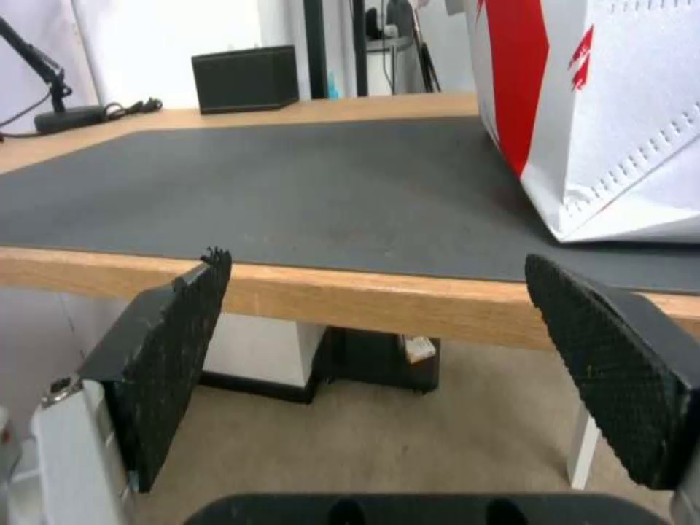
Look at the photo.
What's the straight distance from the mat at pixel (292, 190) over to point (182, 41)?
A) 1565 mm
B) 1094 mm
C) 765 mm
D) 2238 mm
C)
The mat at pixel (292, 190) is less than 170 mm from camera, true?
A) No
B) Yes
A)
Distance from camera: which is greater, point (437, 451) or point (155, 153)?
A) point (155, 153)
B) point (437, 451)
B)
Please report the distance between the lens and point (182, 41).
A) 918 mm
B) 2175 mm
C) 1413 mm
A)
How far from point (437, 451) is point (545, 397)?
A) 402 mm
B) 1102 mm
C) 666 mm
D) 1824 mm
A)
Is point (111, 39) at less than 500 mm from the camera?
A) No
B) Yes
A)
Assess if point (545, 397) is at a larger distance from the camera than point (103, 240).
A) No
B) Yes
B)
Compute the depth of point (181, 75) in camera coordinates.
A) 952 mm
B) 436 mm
A)
